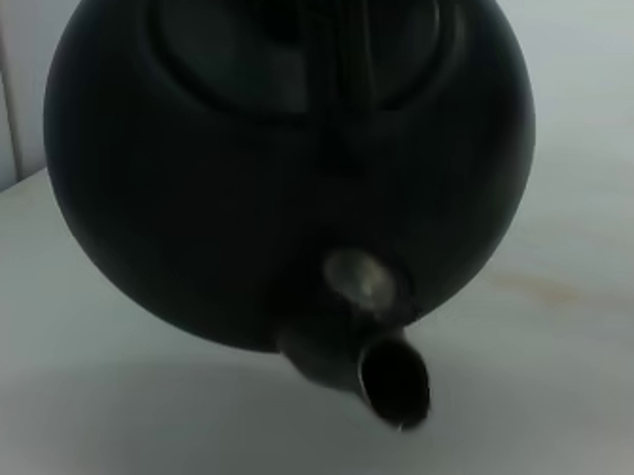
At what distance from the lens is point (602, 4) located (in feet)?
2.483

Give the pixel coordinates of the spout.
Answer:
[381, 373]

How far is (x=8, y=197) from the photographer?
52.7 cm

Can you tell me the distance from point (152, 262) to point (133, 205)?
14mm

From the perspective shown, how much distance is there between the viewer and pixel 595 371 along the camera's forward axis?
1.215 feet

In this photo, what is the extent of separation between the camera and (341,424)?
1.147 ft

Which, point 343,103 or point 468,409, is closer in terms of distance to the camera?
point 343,103

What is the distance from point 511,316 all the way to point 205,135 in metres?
0.187

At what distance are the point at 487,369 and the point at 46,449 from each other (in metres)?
0.140

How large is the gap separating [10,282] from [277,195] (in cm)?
23.3

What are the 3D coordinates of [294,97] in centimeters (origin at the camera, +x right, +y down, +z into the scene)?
(-0.5, -3.0, 24.7)

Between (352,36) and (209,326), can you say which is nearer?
(352,36)

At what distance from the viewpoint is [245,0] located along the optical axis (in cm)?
25.7

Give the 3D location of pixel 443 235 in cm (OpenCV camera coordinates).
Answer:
(2.8, 0.0, 25.6)

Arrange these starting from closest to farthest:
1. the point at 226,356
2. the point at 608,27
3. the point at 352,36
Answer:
the point at 352,36 < the point at 226,356 < the point at 608,27

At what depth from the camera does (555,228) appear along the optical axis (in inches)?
18.30

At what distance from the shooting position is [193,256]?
0.825 ft

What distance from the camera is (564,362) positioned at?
0.376 m

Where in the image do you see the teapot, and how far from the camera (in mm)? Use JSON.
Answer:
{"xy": [284, 152], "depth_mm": 244}
